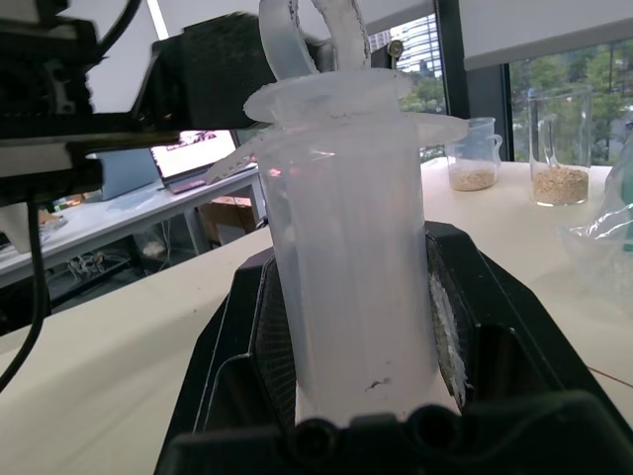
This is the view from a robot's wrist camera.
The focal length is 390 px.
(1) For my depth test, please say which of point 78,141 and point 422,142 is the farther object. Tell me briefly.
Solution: Point 78,141 is further.
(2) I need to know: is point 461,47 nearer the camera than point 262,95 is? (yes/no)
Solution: no
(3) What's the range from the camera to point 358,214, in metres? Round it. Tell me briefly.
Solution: About 0.07 m from the camera.
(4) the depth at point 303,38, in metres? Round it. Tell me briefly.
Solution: Around 0.08 m.
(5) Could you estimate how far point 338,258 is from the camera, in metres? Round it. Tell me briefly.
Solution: 0.07 m, roughly.
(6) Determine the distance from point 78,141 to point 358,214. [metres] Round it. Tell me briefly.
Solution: Somewhere around 0.09 m.
